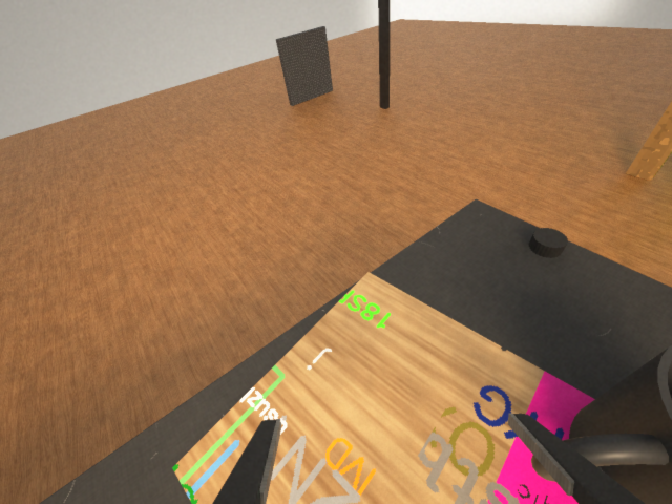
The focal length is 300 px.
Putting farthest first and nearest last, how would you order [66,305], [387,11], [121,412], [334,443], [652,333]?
[387,11], [66,305], [121,412], [652,333], [334,443]

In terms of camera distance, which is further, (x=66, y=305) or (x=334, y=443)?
(x=66, y=305)

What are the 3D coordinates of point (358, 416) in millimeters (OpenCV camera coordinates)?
(15, 108, 195)

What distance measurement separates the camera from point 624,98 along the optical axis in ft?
6.383

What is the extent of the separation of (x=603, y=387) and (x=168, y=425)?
0.954 feet

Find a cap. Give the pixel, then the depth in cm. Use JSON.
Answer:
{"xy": [548, 243], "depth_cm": 26.3}

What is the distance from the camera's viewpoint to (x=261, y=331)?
1032 millimetres

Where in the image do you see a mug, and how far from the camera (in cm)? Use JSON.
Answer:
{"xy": [630, 414], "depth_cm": 12.8}

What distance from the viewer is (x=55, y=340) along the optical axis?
111.3 cm

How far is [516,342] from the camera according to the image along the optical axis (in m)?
0.217

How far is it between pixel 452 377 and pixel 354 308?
0.090 m

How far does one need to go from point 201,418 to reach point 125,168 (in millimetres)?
2482

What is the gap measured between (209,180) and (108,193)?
0.661m

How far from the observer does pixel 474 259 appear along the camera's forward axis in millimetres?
277

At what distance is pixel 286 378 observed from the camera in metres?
0.219

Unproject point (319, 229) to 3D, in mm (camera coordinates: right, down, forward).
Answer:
(-76, -105, 1382)

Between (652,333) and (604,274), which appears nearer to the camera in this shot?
(652,333)

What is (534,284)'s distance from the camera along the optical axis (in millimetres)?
251

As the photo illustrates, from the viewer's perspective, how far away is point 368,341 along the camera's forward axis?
232 mm
